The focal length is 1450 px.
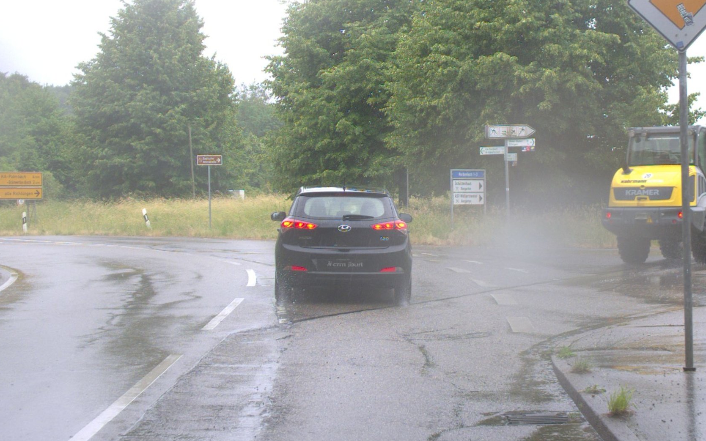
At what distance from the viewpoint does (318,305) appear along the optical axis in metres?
17.5

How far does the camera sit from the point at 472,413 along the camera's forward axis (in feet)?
32.8

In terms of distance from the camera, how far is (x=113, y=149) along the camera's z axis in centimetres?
6558

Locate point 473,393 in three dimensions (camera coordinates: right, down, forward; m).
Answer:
(0.91, 1.29, 10.88)

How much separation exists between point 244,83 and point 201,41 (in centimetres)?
280

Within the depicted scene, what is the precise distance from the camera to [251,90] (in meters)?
68.8

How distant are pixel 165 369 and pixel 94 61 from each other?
58.1 m

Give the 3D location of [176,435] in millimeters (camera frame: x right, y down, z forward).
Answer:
(-1134, 1372, 9306)

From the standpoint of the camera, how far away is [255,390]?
1125cm

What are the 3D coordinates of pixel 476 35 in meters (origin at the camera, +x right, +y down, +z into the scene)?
(3.65, -5.40, 42.59)

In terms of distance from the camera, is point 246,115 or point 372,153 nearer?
point 372,153

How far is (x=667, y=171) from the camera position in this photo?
2544 cm

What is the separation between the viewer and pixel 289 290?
1735 cm

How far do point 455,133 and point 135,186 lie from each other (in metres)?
26.9

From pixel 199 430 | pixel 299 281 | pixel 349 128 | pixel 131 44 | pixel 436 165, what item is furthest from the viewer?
pixel 131 44

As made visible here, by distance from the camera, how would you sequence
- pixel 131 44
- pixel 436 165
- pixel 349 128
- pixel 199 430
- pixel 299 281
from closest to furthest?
1. pixel 199 430
2. pixel 299 281
3. pixel 436 165
4. pixel 349 128
5. pixel 131 44

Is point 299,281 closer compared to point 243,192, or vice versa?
point 299,281

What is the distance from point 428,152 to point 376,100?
723cm

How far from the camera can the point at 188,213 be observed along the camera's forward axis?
58.3 metres

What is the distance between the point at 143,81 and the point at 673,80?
1237 inches

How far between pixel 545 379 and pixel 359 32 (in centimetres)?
4046

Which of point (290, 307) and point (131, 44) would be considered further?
point (131, 44)

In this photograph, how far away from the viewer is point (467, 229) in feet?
121
